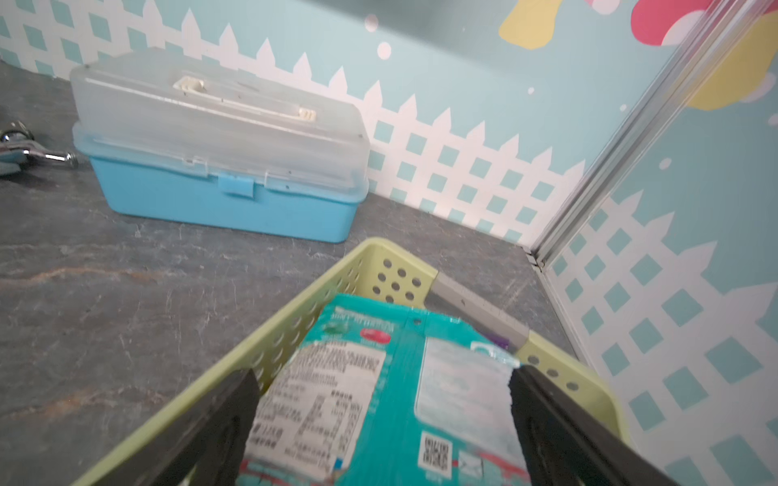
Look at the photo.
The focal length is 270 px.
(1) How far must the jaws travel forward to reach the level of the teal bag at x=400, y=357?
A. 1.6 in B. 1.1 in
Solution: A
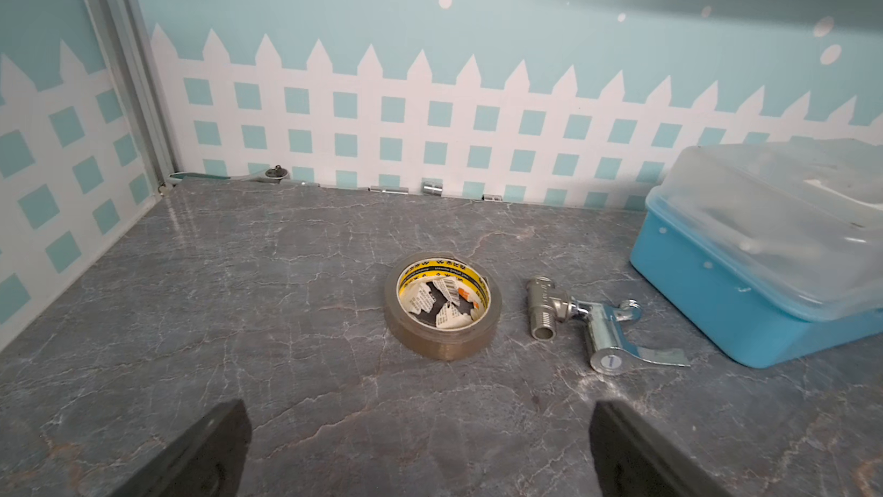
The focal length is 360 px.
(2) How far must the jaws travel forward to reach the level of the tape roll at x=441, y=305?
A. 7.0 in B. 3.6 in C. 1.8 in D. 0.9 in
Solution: A
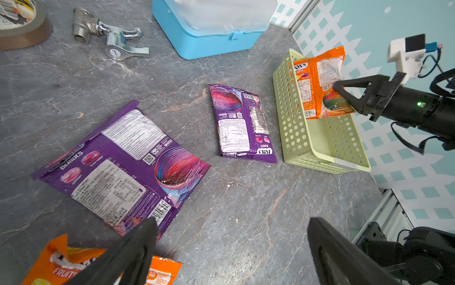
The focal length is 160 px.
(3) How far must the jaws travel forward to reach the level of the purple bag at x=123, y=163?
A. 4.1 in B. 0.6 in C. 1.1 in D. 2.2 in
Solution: A
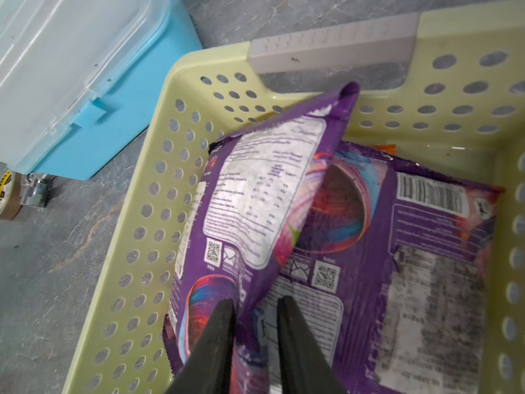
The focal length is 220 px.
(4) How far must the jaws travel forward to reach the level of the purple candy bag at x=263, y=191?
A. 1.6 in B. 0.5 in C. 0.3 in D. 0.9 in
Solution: D
